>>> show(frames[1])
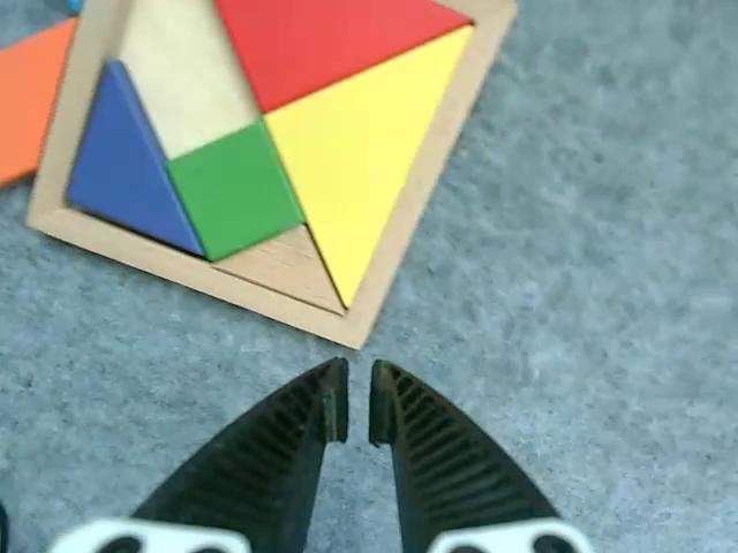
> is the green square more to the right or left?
left
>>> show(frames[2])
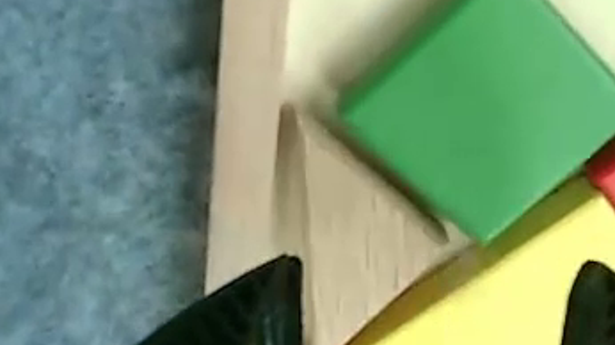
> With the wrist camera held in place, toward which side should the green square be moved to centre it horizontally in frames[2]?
left
